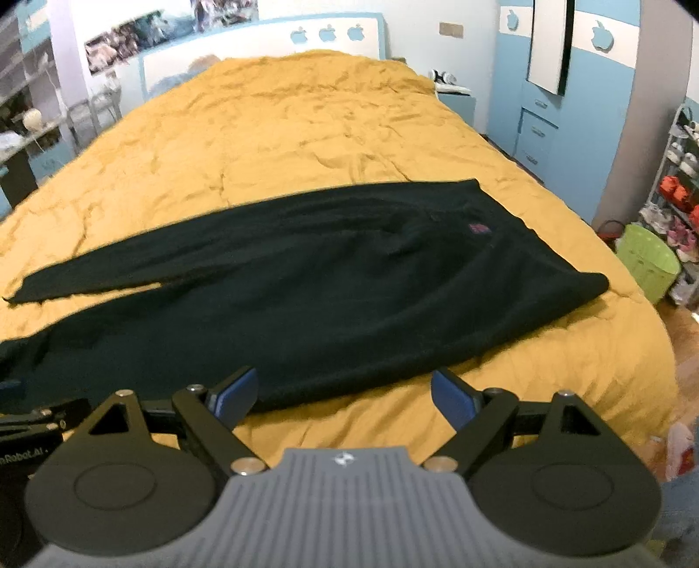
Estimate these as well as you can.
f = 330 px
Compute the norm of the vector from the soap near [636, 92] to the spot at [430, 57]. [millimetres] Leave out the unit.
no soap visible

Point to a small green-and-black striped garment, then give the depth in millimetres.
not visible

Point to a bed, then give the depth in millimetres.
[306, 127], 857 millimetres

